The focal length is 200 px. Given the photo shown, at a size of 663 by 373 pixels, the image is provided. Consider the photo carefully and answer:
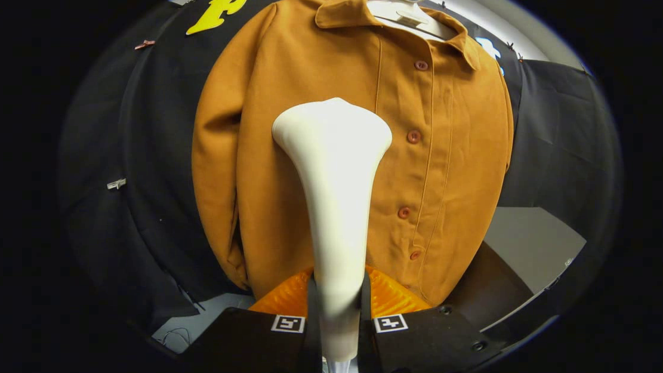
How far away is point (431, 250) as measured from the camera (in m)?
0.237

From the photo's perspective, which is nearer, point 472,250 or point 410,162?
point 410,162

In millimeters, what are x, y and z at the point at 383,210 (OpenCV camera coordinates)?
(59, 31, 215)

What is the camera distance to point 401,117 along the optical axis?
18.4cm

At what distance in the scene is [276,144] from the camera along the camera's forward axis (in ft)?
0.586

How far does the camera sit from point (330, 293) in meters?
0.106

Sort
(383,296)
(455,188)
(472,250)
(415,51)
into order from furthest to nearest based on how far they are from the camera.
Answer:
1. (472,250)
2. (455,188)
3. (415,51)
4. (383,296)

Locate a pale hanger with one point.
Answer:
(406,16)

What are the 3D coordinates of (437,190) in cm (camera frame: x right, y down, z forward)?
(12.7, 0.5, 21.1)

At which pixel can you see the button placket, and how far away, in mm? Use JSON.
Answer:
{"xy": [413, 136], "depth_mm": 190}

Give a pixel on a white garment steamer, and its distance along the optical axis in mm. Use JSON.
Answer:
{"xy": [337, 200], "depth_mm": 114}

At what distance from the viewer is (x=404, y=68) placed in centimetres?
16.3

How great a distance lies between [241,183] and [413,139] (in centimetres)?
18.8

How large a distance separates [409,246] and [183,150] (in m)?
0.707

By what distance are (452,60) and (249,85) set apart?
9.51 inches

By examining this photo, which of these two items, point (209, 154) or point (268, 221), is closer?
point (209, 154)

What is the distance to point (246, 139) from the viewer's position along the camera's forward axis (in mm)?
175

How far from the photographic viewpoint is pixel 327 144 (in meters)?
0.122

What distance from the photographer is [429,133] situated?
19.0cm

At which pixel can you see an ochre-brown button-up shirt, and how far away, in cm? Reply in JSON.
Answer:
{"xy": [450, 158], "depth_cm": 20.1}

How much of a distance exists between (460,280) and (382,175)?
0.289 metres
